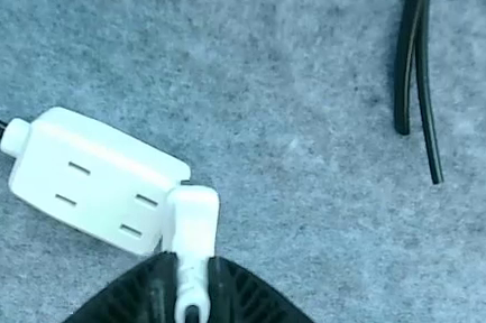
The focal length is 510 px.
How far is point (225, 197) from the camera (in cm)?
17.6
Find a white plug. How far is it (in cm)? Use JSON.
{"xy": [192, 219], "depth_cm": 13.7}
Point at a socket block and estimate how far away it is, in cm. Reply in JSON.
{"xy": [88, 190], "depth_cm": 15.2}
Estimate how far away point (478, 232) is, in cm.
18.3
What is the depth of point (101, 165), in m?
0.149
